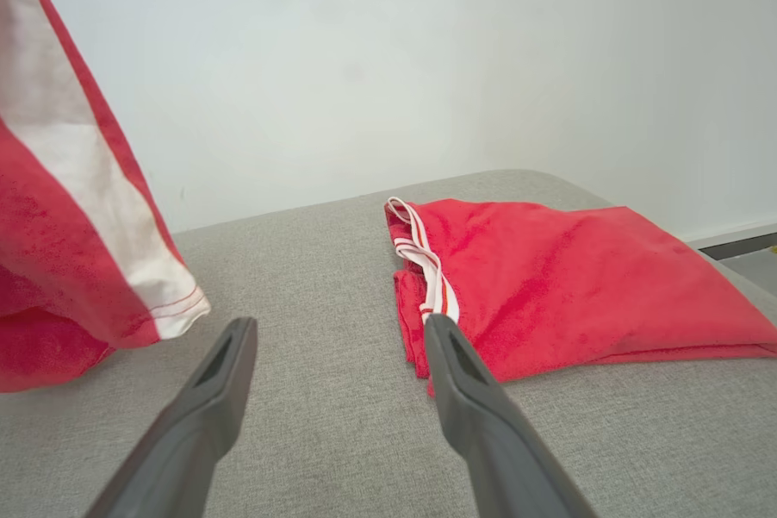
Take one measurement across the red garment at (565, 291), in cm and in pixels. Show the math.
Actual span ≈ 20.8 cm
Edges: (396, 289), (741, 294)
Span in the image = √((741 - 396)² + (294 - 289)²) = 345 px
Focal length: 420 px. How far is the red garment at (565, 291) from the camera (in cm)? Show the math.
Depth = focal length · actual span / span in the image = 420 · 20.8 / 345 = 25.3 cm
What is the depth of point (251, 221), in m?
0.473
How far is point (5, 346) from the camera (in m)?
0.218
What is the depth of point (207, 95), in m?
0.572
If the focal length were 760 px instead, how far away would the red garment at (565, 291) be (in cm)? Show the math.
Depth = focal length · actual span / span in the image = 760 · 20.8 / 345 = 45.8 cm
